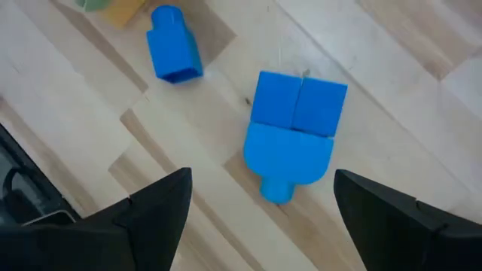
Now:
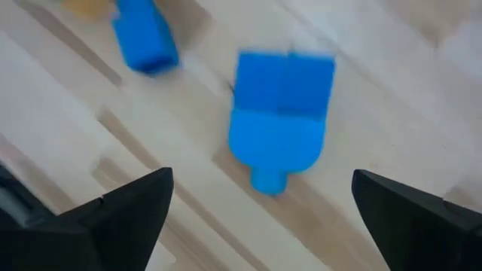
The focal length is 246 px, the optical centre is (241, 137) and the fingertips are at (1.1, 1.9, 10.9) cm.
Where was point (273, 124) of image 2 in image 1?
[285, 140]
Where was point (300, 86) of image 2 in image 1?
[313, 108]
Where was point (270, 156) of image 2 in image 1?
[281, 168]
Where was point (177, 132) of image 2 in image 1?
[193, 138]
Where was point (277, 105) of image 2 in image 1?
[291, 123]
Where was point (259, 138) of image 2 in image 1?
[272, 151]
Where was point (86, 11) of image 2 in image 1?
[120, 20]
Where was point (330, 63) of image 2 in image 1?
[341, 88]
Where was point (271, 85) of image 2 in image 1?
[287, 104]
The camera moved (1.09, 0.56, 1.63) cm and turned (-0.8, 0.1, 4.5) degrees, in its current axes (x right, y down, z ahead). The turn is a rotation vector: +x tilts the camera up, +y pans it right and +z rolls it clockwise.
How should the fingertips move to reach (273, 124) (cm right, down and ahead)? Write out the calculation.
In image 1: (285, 140)
Lens distortion: small
With the camera's turn undone = (285, 140) rotated by (0.8, -0.1, -4.5) degrees = (285, 133)
Disparity in x = 285 - 273 = 12 px
Pixels from centre = 285 - 241 = 44 px
Depth = (focal length * move right - pixels from centre * move ahead) / disparity = (246 * 1.09 - 44 * 1.63) / 12 = (268.14 - 71.72) / 12 = 196.42 / 12 = 16.4 cm
Right of the camera = (x - centre x) * depth / focal length = (273 - 241) * 16.4 / 246 = 2.1 cm
Down from the camera = (y - centre y) * depth / focal length = (124 - 137) * 16.4 / 246 = -0.9 cm
From the fingertips = (right, down, depth) - fingertips = (2.1, -0.9, 16.4) - (1.1, 1.9, 10.9) = (1.0, -2.8, 5.5) cm
Between the fingers? no
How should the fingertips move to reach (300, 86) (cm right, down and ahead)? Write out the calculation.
In image 1: (313, 108)
Lens distortion: small
With the camera's turn undone = (313, 108) rotated by (0.8, -0.1, -4.5) degrees = (310, 99)
Disparity in y = 99 - 86 = 13 px
Pixels from centre = 99 - 137 = -38 px
Depth = (focal length * move down - pixels from centre * move ahead) / disparity = (246 * 0.56 - (-38) * 1.63) / 13 = (137.76 - (-61.94)) / 13 = 199.7 / 13 = 15.4 cm
Right of the camera = (x - centre x) * depth / focal length = (300 - 241) * 15.4 / 246 = 3.7 cm
Down from the camera = (y - centre y) * depth / focal length = (86 - 137) * 15.4 / 246 = -3.2 cm
From the fingertips = (right, down, depth) - fingertips = (3.7, -3.2, 15.4) - (1.1, 1.9, 10.9) = (2.6, -5.1, 4.5) cm
Between the fingers? no
